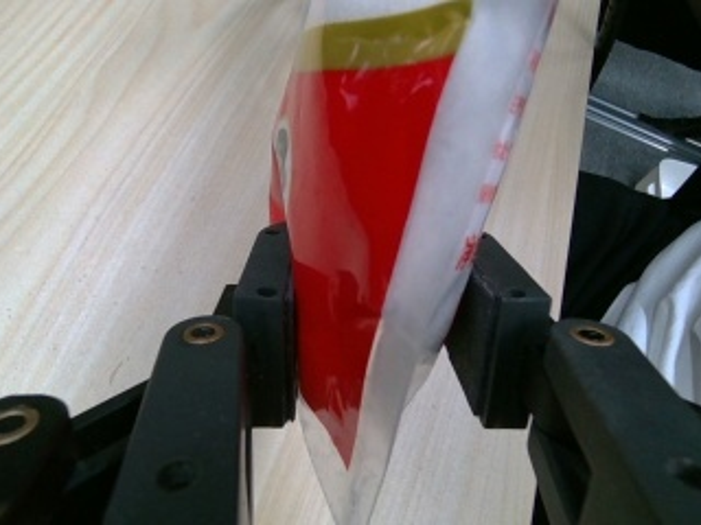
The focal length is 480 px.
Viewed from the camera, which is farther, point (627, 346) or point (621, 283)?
point (621, 283)

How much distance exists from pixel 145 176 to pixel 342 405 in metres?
0.191

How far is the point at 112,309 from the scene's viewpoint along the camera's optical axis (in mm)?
200

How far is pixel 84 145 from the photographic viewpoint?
0.231 m

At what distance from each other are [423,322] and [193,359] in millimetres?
35

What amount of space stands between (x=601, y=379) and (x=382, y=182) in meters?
0.041

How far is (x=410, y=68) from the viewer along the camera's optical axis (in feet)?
0.203

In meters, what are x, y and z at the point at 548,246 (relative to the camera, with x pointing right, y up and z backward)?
(0.107, 0.009, -0.259)

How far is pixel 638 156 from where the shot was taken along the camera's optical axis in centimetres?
124.2

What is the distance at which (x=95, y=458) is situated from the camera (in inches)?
2.49

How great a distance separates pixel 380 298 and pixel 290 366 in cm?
2.3

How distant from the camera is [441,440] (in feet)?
0.667

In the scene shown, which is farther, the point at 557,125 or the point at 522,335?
the point at 557,125

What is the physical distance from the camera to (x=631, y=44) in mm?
1295

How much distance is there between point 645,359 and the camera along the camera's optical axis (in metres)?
0.071

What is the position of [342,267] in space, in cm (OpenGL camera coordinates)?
(-0.1, -0.1, -7.4)

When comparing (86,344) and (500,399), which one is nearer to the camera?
(500,399)

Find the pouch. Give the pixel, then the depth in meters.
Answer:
(371, 219), 0.069 meters
